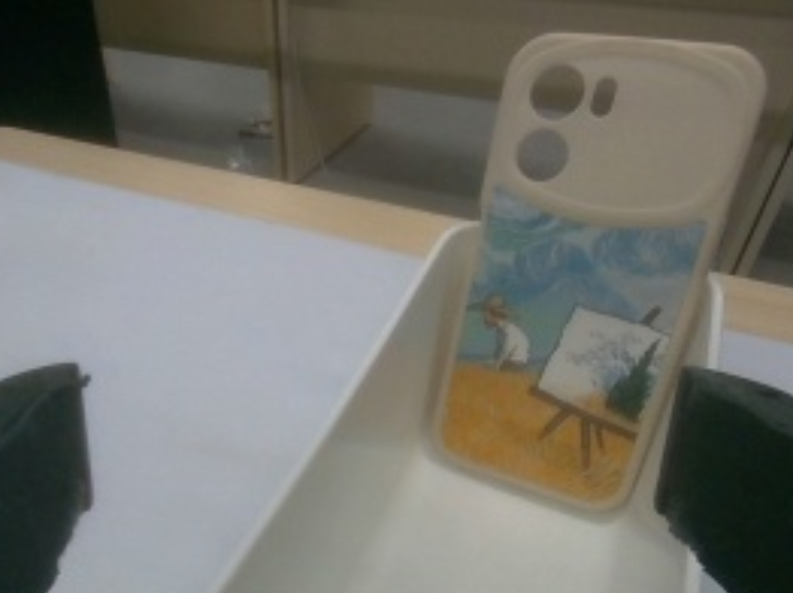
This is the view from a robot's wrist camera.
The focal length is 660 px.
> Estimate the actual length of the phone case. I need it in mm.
It's about 168 millimeters long.
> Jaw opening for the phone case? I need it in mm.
Roughly 77 millimeters.
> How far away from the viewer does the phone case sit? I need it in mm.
The camera is 219 millimeters from the phone case.
